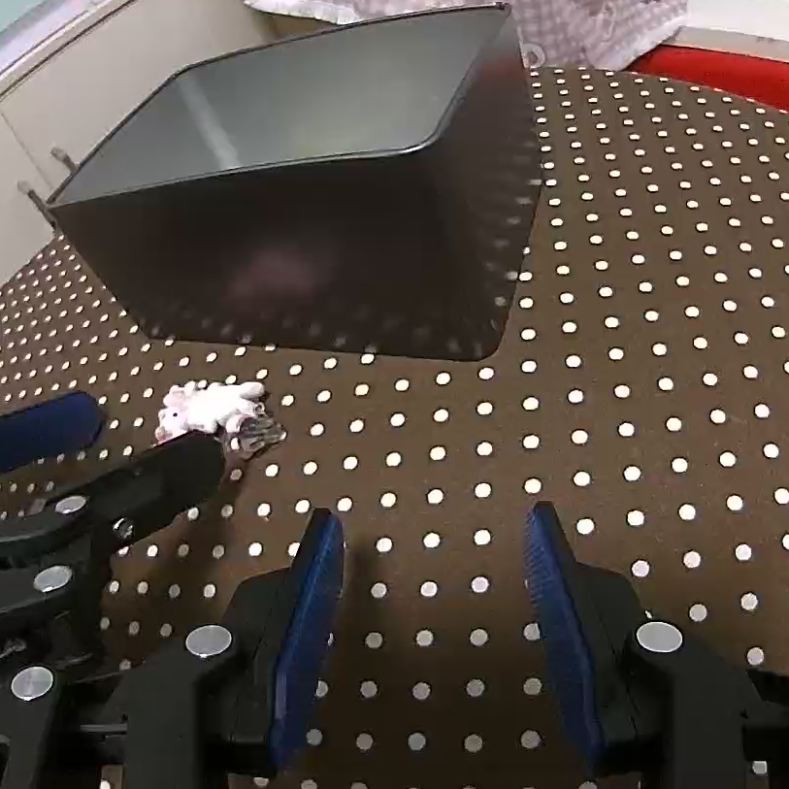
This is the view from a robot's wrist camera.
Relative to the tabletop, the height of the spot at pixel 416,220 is 50 mm.
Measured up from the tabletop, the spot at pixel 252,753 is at 60 mm.
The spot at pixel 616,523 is 0 mm above the tabletop.
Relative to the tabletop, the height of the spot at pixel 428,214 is 51 mm.
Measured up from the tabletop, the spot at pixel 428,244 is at 42 mm.
